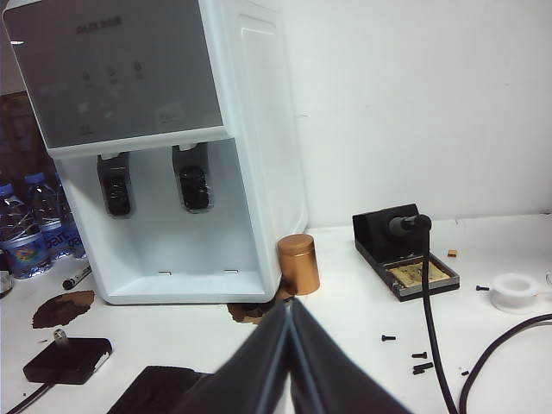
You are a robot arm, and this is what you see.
Depth-wise, the point at x=331, y=330 or the point at x=372, y=279: which comes first?
1. the point at x=372, y=279
2. the point at x=331, y=330
2. the point at x=331, y=330
Estimate the true distance between the point at x=481, y=311 and the point at x=372, y=279.
1. 64 mm
2. 130 mm
2. 130 mm
Work out how far the point at x=185, y=382 is from the camera's viewpoint.
1. 353 mm
2. 93 mm
3. 181 mm
4. 686 mm
1. 353 mm
Please compare the point at x=53, y=178 and the point at x=481, y=311 and say which is nearer to the camera.
1. the point at x=53, y=178
2. the point at x=481, y=311
2. the point at x=481, y=311
What is the distance between the camera and the point at x=52, y=359?
1. 261 mm
2. 415 mm
3. 660 mm
2. 415 mm
So how far away from us is the point at x=383, y=308 in this picture?
1. 673 mm
2. 1022 mm
3. 443 mm
4. 1553 mm
3. 443 mm
